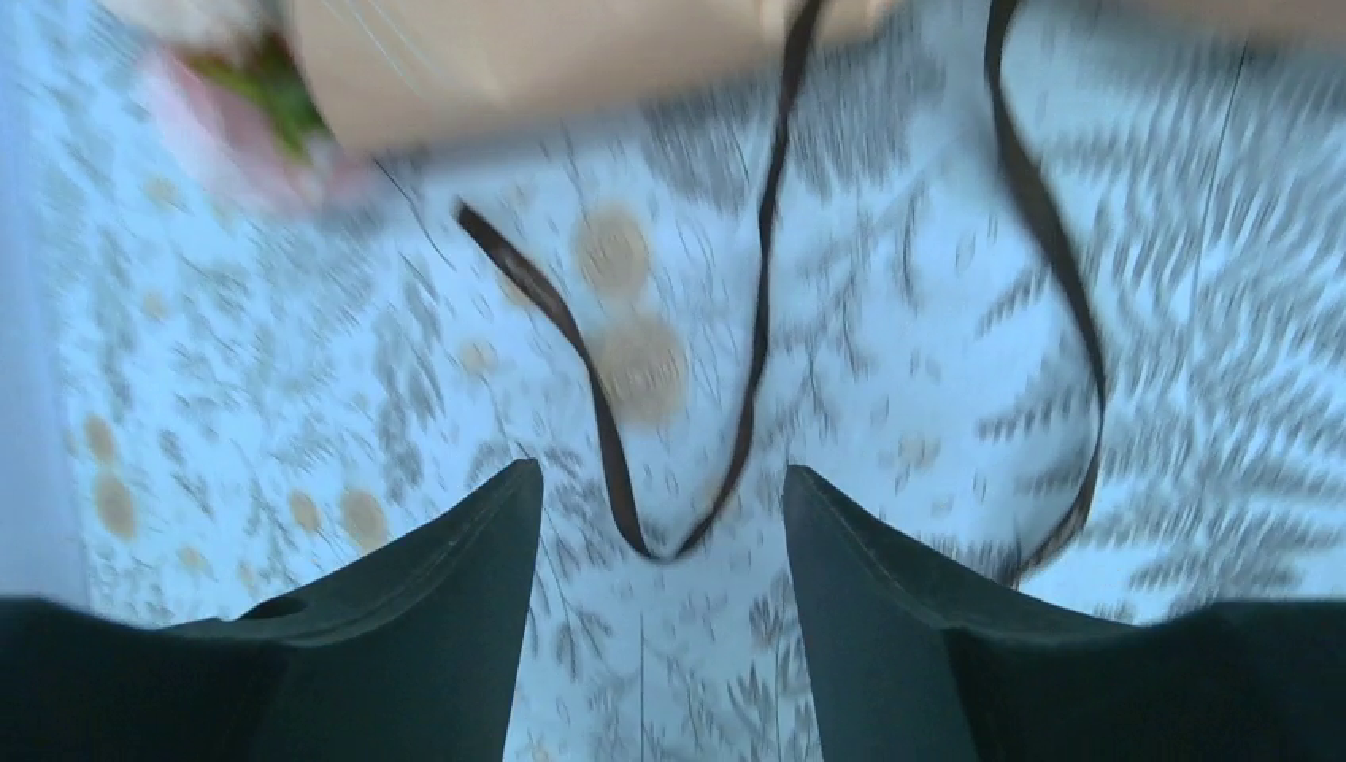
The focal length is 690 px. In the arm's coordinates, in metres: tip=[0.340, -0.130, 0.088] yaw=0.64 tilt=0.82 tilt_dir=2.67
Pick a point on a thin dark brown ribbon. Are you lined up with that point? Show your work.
Thin dark brown ribbon: pixel (1035, 205)
Going straight down, the gripper lands at: (772, 413)
Gap right in the picture ≈ 0.070 m
Gap up in the picture ≈ 0.062 m
Picture right, in the arm's axes = (cos(yaw), sin(yaw)) = (cos(0.64), sin(0.64)) = (0.802, 0.597)
Picture up, in the arm's axes = (-sin(yaw), cos(yaw)) = (-0.597, 0.802)
Move = gap right · picture right + gap up · picture up = 0.070 · (0.802, 0.597) + 0.062 · (-0.597, 0.802) = (0.019, 0.092) m
Goal = tip + move = (0.340, -0.130) + (0.019, 0.092) = (0.359, -0.038) m
Length of the move = √(0.019² + 0.092²) = 0.094 m
Lined up (within 0.02 m)? 0.094 ≥ 0.02, so no
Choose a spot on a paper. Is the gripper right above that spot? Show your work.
Paper: pixel (427, 70)
Going straight down, the gripper lands at: (772, 413)
Gap right in the picture ≈ -0.066 m
Gap up in the picture ≈ 0.091 m
Picture right, in the arm's axes = (cos(yaw), sin(yaw)) = (cos(0.64), sin(0.64)) = (0.802, 0.597)
Picture up, in the arm's axes = (-sin(yaw), cos(yaw)) = (-0.597, 0.802)
Move = gap right · picture right + gap up · picture up = -0.066 · (0.802, 0.597) + 0.091 · (-0.597, 0.802) = (-0.107, 0.034) m
Goal = tip + move = (0.340, -0.130) + (-0.107, 0.034) = (0.233, -0.096) m
Length of the move = √((-0.107)² + 0.034²) = 0.112 m
Lined up (within 0.02 m)? 0.112 ≥ 0.02, so no
